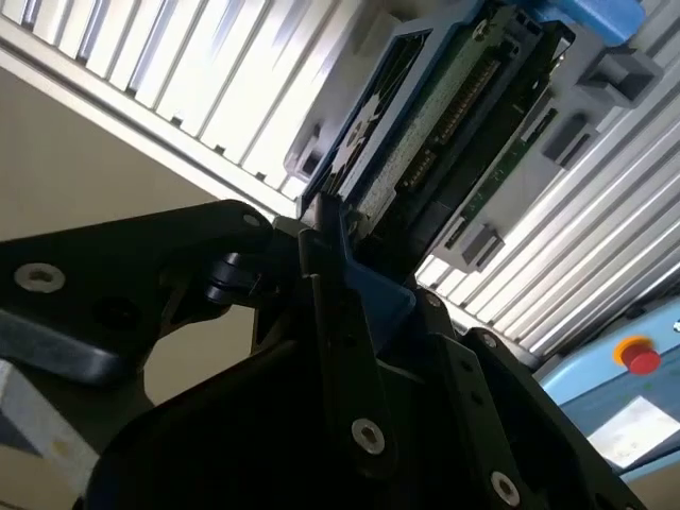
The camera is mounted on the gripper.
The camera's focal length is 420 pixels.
estimated depth of the surface at (278,236) (cm) ... 12
the surface at (182,266) camera distance (cm) ... 9
the surface at (361,287) vs the surface at (77,318) nearer ... surface at (77,318)
the surface at (547,248) camera depth (cm) ... 40
range to the surface at (384,319) (cm) ... 13
the surface at (565,204) z distance from camera (cm) ... 37
